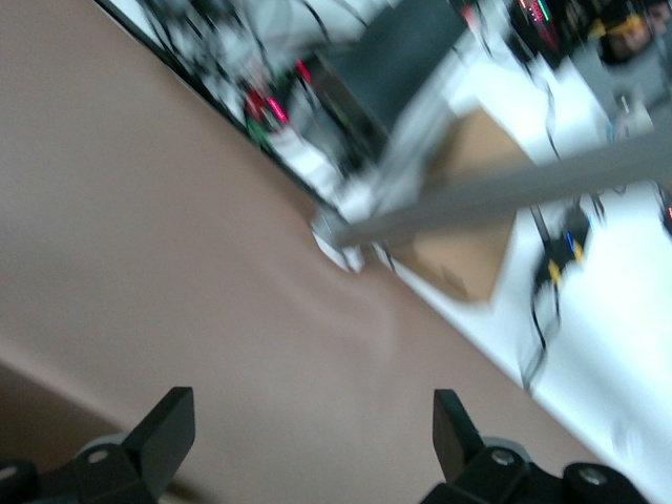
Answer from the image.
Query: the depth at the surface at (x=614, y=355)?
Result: 872 mm
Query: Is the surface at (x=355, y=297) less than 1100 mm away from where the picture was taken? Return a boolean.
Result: true
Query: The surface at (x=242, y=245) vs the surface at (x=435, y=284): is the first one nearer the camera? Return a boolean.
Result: true
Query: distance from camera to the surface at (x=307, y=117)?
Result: 559 mm
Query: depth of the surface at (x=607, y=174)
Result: 257 mm
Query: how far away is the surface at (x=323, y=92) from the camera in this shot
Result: 518 mm
